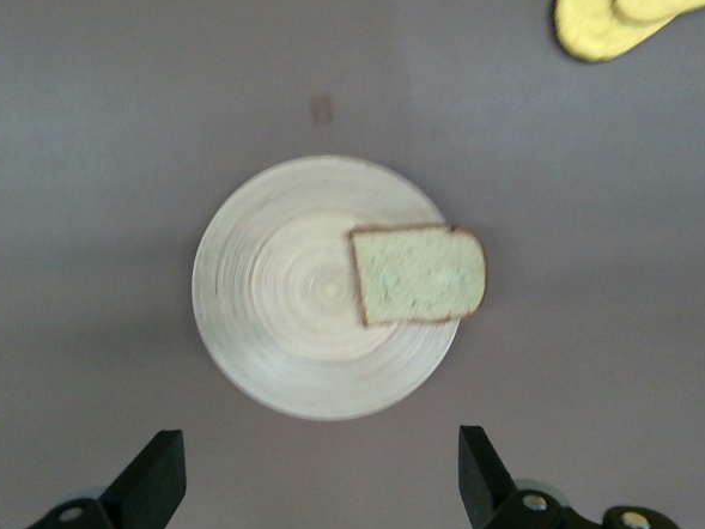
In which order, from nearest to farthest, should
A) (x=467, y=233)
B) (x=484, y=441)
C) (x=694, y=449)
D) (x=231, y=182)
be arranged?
1. (x=484, y=441)
2. (x=467, y=233)
3. (x=231, y=182)
4. (x=694, y=449)

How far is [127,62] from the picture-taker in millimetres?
494

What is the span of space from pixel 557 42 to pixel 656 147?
168 mm

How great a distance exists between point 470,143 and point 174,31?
0.344m

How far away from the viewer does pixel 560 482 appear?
2.044 feet

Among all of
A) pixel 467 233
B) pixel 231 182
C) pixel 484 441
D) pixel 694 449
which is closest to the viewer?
pixel 484 441

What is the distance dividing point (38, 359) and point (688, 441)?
840 mm

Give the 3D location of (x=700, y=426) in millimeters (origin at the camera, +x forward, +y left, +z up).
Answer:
(606, -459, -214)

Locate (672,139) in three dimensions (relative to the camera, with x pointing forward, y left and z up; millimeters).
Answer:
(525, -366, 144)

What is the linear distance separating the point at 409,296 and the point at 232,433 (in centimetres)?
29.6

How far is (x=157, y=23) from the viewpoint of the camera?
486mm

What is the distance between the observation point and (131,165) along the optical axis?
1.700 feet

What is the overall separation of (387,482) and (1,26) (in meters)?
0.695

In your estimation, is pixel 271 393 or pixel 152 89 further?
pixel 271 393

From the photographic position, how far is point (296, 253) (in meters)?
0.540

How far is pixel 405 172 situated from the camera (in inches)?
20.99

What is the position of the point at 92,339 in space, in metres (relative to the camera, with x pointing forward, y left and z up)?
(0.561, 0.316, -0.091)

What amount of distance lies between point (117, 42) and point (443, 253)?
41.4cm

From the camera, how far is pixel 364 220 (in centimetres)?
52.6

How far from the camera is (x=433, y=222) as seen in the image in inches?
20.97

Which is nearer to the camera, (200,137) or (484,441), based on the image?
(484,441)

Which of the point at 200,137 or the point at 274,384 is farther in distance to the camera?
the point at 274,384

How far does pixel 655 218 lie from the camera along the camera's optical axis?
1.778 feet
